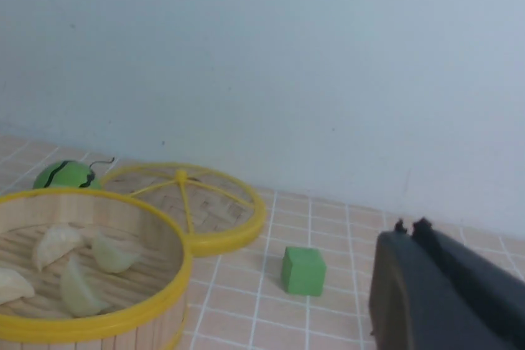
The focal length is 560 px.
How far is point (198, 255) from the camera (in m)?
0.620
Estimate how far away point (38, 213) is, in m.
0.583
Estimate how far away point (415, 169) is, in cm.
74.2
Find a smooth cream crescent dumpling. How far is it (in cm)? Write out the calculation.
Pixel: (63, 238)
Edges: (32, 256), (75, 230)
Size in pixels = √((75 − 32)² + (256 − 230)²) = 50 px
True size ≈ 5.1 cm
Depth = focal length × true size ÷ size in pixels = 560 × 5.1 ÷ 50 = 57.1 cm
